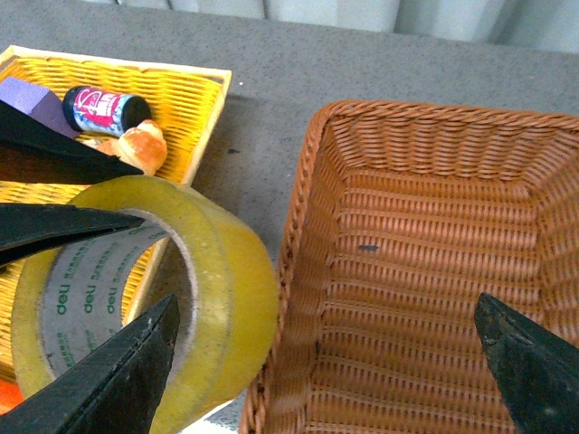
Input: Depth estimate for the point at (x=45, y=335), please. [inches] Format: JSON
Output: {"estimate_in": 6.2}
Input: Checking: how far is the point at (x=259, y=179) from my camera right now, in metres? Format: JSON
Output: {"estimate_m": 0.375}
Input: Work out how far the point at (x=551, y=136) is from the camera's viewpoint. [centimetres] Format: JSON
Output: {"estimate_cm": 29.7}
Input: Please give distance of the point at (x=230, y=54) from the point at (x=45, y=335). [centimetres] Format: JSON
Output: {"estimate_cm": 40.8}
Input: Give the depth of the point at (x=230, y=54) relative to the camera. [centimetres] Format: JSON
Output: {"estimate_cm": 46.5}
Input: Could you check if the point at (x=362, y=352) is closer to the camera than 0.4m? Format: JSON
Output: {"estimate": true}
